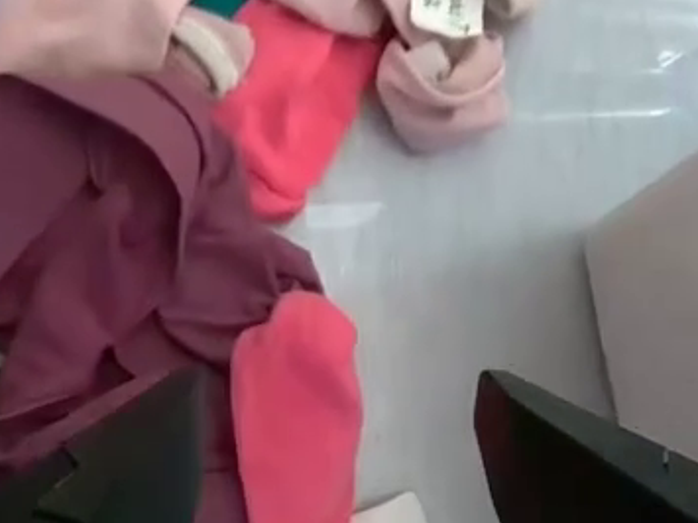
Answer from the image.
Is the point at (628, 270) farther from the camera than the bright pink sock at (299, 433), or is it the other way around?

The point at (628, 270).

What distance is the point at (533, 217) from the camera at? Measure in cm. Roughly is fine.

It's 33 centimeters away.

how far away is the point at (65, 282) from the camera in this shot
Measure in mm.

About 196 millimeters.

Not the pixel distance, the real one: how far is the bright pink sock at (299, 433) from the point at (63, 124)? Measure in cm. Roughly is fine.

My estimate is 13 centimeters.

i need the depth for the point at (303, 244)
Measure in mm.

Estimated at 276 millimeters.

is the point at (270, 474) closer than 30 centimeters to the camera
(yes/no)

Yes.

